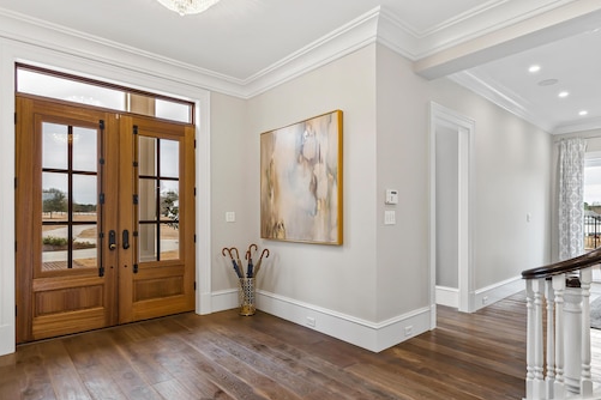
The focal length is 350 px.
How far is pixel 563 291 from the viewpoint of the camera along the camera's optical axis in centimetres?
181

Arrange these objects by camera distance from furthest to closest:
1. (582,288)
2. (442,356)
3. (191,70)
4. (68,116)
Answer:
(191,70)
(68,116)
(442,356)
(582,288)

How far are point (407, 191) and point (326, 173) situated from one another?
2.69 feet

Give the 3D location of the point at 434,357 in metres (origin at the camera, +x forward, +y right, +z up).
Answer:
(2.97, 1.17, -1.37)

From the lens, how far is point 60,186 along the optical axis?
11.4 ft

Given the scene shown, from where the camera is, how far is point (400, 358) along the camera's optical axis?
295 cm

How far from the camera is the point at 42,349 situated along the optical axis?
10.2ft

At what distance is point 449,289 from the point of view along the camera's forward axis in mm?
4636

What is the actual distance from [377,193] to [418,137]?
918 mm

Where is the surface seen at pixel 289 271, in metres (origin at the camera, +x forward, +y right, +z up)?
(4.06, -0.12, -0.84)

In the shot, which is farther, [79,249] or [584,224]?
[584,224]

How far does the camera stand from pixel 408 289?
3464mm

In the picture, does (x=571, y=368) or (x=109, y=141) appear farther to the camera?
(x=109, y=141)

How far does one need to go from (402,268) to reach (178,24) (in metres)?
3.10

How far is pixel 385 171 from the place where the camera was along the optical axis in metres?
3.26

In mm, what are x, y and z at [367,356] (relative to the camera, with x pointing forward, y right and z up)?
(2999, 590, -1372)

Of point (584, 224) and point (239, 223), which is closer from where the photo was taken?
point (239, 223)

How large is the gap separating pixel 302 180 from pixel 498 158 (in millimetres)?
3011

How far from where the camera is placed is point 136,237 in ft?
12.8

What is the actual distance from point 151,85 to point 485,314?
478cm

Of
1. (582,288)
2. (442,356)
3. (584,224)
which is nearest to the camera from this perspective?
(582,288)

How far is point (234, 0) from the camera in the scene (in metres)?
2.89

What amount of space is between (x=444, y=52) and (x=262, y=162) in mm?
2317
